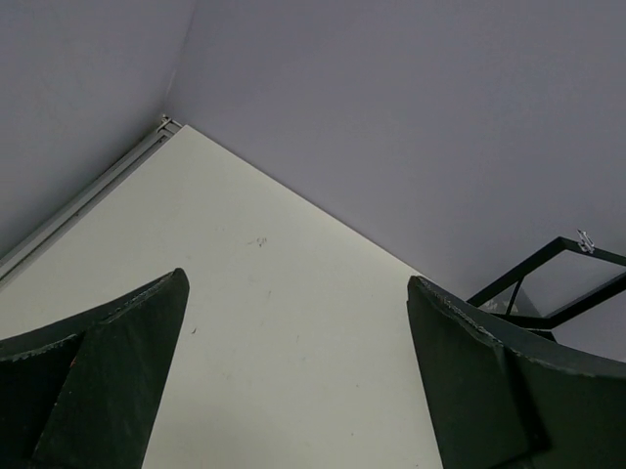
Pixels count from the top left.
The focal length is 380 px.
> dist the spot at x=515, y=380 to the spot at x=603, y=244?
a. 160 cm b. 45 cm c. 24 cm d. 85 cm
d.
> Which is farther from the spot the photo was taken from, the spot at x=86, y=394 or the spot at x=308, y=92?
a. the spot at x=308, y=92 b. the spot at x=86, y=394
a.
> depth check: the spot at x=398, y=354 beyond the spot at x=515, y=380?
a. Yes b. No
a.
> How far is the spot at x=371, y=27 from where the picture was taken?
a. 59 cm b. 34 cm
a.
